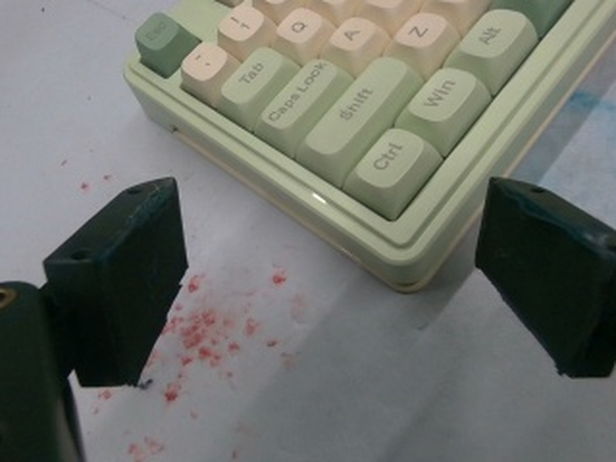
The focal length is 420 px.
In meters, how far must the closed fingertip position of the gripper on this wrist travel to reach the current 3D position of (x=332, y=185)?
0.015

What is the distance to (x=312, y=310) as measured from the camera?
13.0 centimetres

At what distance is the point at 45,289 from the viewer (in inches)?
2.94

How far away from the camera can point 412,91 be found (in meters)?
0.121

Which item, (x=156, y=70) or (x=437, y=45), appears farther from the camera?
(x=156, y=70)

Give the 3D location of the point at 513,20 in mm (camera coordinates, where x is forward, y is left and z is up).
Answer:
(116, -57, 59)

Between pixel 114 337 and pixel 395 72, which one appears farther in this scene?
pixel 395 72

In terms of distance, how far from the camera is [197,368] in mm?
134

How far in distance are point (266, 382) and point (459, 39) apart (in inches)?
4.64

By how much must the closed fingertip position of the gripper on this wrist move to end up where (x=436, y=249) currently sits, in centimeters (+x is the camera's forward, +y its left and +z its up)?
(0.3, -2.9, -0.9)

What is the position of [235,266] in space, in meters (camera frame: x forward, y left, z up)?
(0.146, 0.025, -0.012)

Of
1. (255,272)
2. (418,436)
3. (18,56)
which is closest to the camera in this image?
(418,436)

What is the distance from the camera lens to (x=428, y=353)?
0.115 m

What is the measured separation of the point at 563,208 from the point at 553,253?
0.010 m

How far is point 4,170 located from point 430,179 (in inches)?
8.39

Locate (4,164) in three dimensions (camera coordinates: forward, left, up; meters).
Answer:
(0.215, 0.156, 0.034)

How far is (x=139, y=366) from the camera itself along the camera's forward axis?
0.081 metres

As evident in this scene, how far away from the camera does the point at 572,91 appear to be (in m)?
0.131

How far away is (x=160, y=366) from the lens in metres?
0.138

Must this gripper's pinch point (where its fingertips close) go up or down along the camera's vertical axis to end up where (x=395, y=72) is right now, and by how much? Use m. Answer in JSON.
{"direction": "up", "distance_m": 0.041}

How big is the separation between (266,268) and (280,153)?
39mm

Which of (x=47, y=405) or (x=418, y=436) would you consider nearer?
(x=47, y=405)

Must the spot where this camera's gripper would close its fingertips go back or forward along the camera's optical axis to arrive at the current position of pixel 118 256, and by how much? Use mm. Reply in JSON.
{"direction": "back", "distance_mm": 32}

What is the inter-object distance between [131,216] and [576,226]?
85mm

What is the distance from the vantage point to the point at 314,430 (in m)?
0.116

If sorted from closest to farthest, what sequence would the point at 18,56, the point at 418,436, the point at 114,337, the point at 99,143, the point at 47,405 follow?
1. the point at 47,405
2. the point at 114,337
3. the point at 418,436
4. the point at 99,143
5. the point at 18,56

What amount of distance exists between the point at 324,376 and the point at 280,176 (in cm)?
6.0
